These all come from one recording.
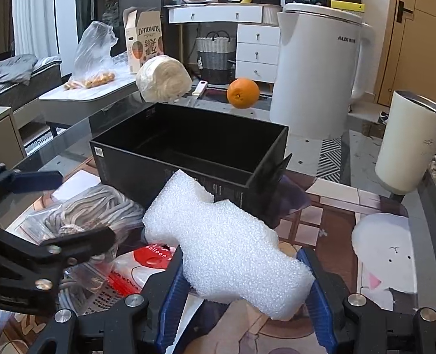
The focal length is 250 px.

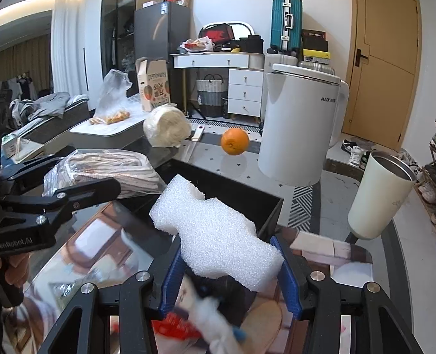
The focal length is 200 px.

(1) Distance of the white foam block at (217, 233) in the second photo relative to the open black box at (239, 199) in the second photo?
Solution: 15.1 centimetres
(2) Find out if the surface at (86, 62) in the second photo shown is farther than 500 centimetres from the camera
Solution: nope
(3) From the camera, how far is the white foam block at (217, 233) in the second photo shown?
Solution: 9.7 centimetres
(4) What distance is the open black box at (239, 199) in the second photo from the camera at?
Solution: 24.5 centimetres
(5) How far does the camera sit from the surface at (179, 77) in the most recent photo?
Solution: 211.8 centimetres
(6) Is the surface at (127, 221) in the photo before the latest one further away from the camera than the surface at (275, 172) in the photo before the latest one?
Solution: nope
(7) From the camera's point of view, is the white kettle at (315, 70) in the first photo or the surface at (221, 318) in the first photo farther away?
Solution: the white kettle at (315, 70) in the first photo
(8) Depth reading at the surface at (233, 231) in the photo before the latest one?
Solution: 10.0 centimetres
